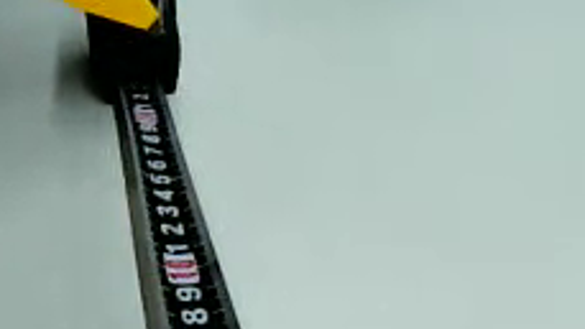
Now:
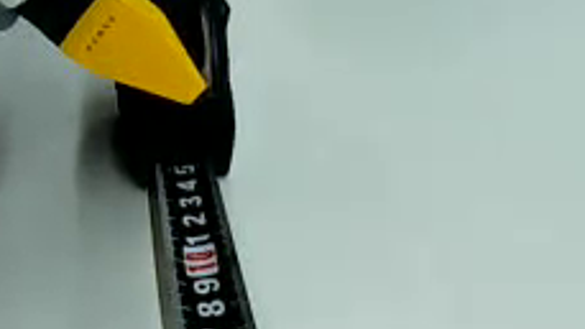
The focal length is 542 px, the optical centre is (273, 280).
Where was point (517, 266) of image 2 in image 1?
[405, 152]
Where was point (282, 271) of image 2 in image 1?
[212, 154]
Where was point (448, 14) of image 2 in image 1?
out of view
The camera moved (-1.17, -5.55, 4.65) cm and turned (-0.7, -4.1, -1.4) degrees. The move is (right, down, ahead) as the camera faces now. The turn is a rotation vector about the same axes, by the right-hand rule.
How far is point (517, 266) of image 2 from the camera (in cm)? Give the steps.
Match in image 1: (405, 152)
Lens distortion: too large to triangulate
Depth ≈ 18.8 cm
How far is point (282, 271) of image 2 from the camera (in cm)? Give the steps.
Match in image 1: (212, 154)
Lens distortion: small
With the camera's turn undone = (212, 154) rotated by (0.7, 4.1, 1.4) degrees = (254, 147)
Shift in y = 147 - 271 = -124 px
Pixels from centre = 147 - 280 = -133 px
Depth = (focal length * move down - pixels from centre * move ahead) / shift = (542 * (-5.55) - (-133) * 4.65) / (-124) = (-3008.1 - (-618.45)) / (-124) = -2389.65 / (-124) = 19.3 cm
